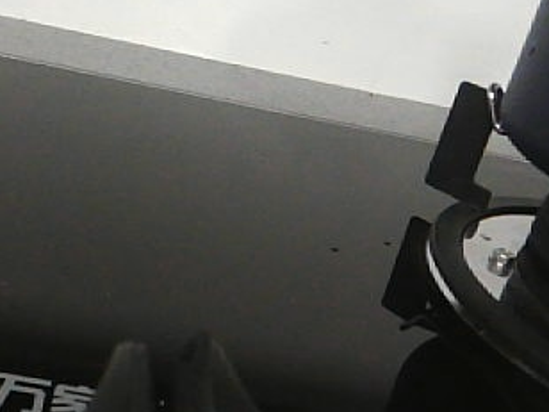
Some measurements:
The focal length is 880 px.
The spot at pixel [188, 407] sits 9.7 cm from the camera.
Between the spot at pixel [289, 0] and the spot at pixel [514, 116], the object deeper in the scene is the spot at pixel [289, 0].
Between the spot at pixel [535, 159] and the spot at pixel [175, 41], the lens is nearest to the spot at pixel [535, 159].
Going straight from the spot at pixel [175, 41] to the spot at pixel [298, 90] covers 8.7 cm.
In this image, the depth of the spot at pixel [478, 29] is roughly 58.7 cm.
